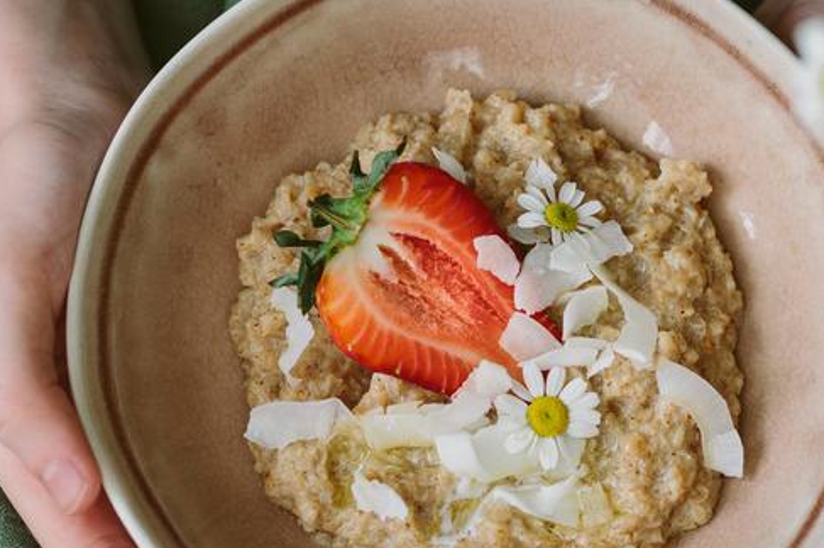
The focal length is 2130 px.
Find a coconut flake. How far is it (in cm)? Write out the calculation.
Pixel: (704, 416)
Opposite edges: (664, 359), (741, 476)
Apparent size = √((741 − 664)² + (476 − 359)²) = 140 px
Physical size ≈ 3.1 cm
Depth = focal length × physical size ÷ apparent size = 2130 × 3.1 ÷ 140 = 47.2 cm
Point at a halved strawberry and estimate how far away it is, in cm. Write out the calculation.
Pixel: (405, 276)
Opposite edges: (351, 164), (469, 371)
Apparent size = √((469 − 351)² + (371 − 164)²) = 238 px
Physical size ≈ 5.3 cm
Depth = focal length × physical size ÷ apparent size = 2130 × 5.3 ÷ 238 = 47.4 cm
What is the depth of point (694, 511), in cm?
47.8
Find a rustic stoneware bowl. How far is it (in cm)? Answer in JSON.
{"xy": [307, 117], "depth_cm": 50.7}
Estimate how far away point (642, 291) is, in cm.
48.7
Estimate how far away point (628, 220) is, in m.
0.498
